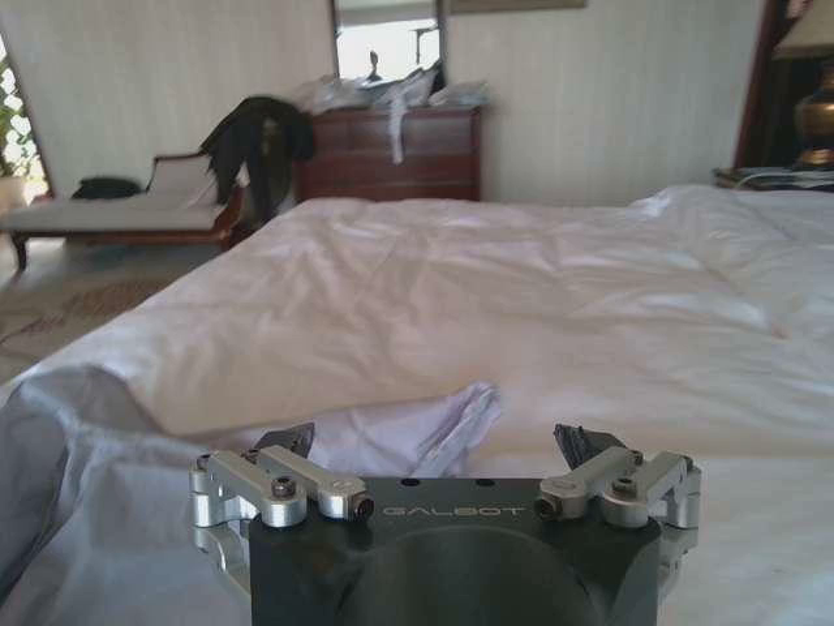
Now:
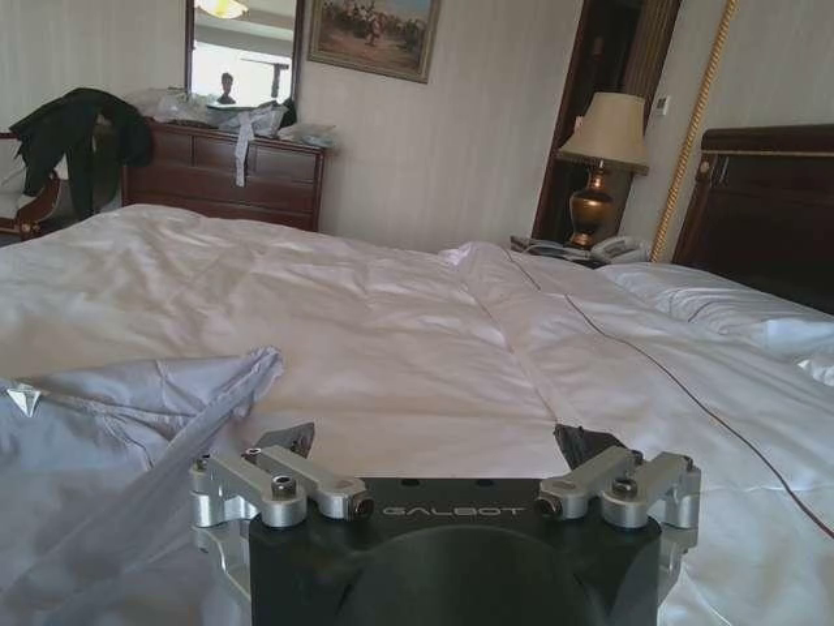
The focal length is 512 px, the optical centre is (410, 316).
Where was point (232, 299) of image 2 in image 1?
[415, 298]
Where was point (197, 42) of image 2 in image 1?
[341, 27]
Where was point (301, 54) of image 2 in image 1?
[444, 10]
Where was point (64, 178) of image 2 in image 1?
[245, 183]
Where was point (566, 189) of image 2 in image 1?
[781, 97]
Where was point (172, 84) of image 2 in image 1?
[324, 73]
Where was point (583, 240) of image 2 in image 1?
[820, 158]
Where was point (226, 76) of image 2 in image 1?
[371, 54]
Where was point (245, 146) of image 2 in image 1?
[399, 121]
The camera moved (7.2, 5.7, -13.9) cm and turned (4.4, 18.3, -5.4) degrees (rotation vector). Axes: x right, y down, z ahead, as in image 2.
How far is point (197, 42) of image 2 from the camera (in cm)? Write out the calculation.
Match in image 1: (341, 27)
Lens distortion: small
With the camera's turn undone = (341, 27) rotated by (-4.4, -18.3, 5.4) degrees = (196, 41)
Parallax in x = 196 - 197 = -1 px, too small to triangulate
Depth by eye ~ 318.9 cm
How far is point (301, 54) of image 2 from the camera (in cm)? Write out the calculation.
Match in image 1: (444, 10)
Lens distortion: small
With the camera's turn undone = (444, 10) rotated by (-4.4, -18.3, 5.4) degrees = (307, 52)
Parallax in x = 307 - 301 = 6 px, too small to triangulate
Depth by eye ~ 329.9 cm
